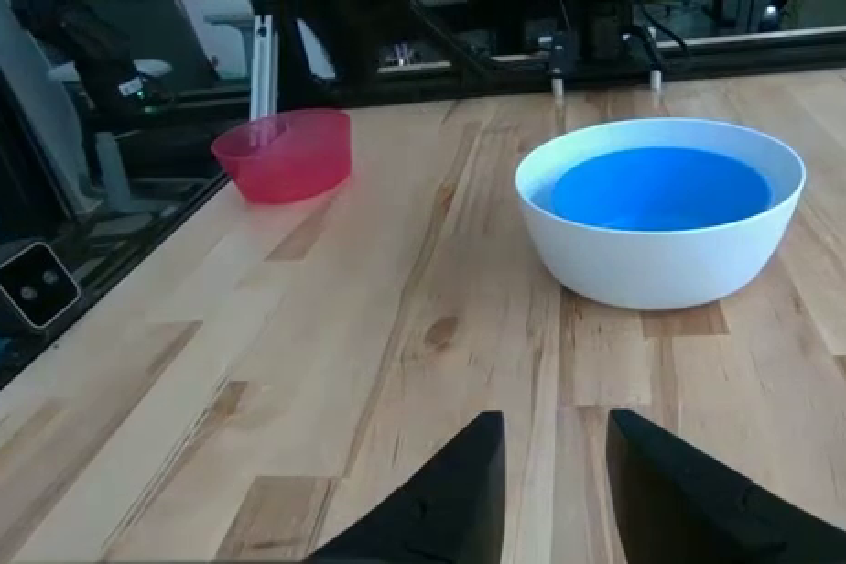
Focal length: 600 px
- Is the white bowl located at (632, 268) to the gripper's left or to its right?
- right
- Is the white bowl located at (632, 268) still farther away than 300 millimetres along the line the tool tip is pointing? Reply YES or NO.
- NO
